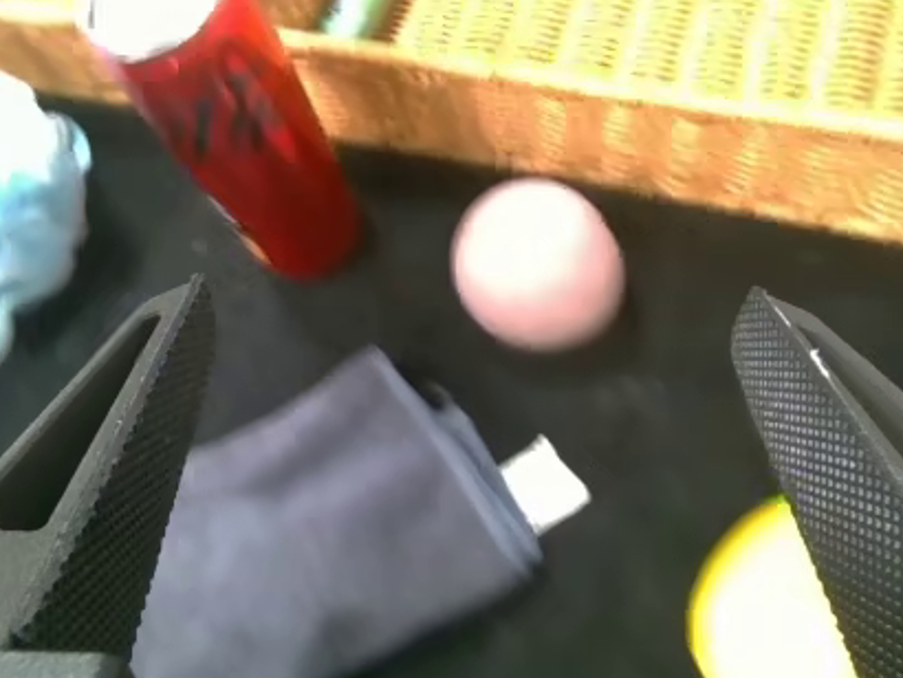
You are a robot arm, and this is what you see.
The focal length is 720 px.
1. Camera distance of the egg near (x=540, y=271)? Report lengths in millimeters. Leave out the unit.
268
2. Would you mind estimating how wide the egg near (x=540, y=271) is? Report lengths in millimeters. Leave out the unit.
66
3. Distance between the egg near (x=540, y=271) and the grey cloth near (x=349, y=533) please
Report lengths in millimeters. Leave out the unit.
121
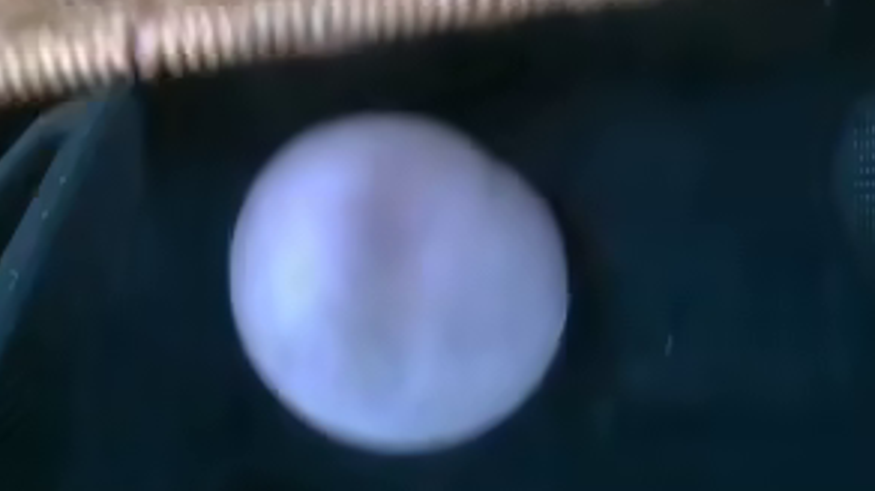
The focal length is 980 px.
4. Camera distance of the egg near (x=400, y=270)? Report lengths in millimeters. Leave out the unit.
178
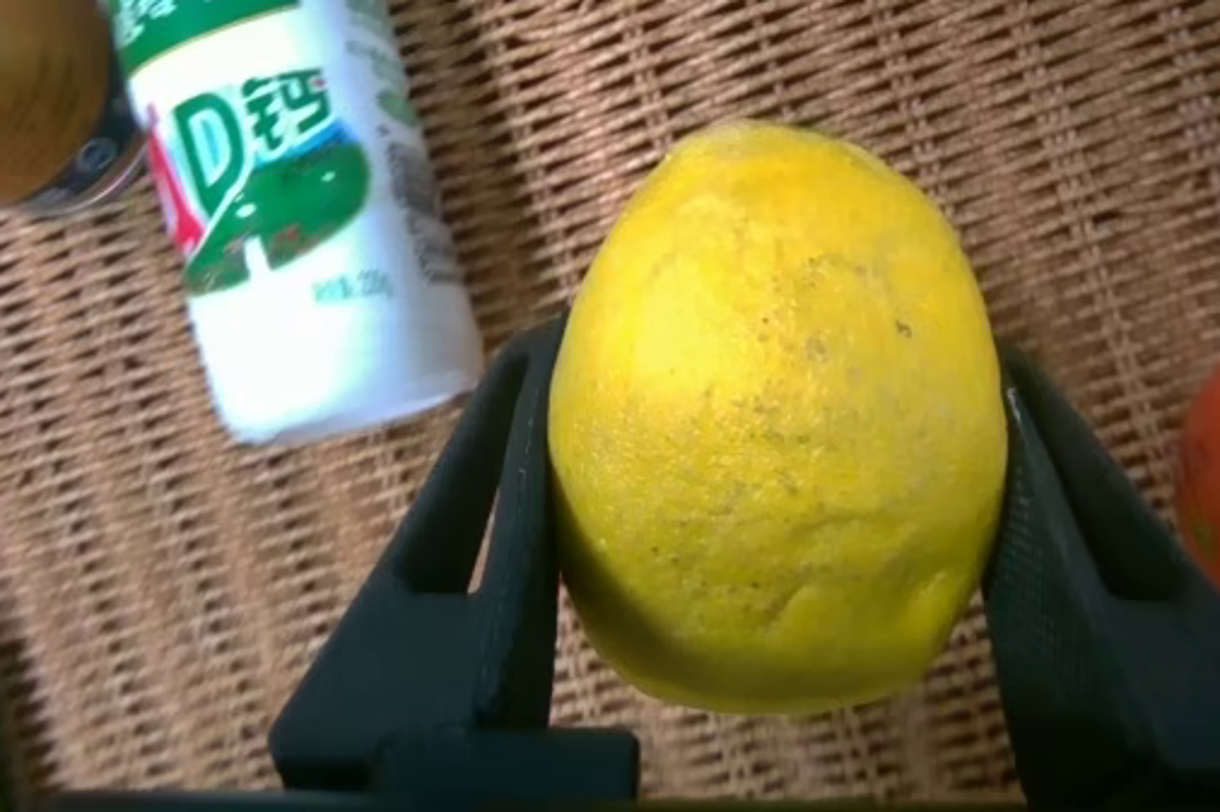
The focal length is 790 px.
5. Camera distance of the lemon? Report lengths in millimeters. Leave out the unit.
85
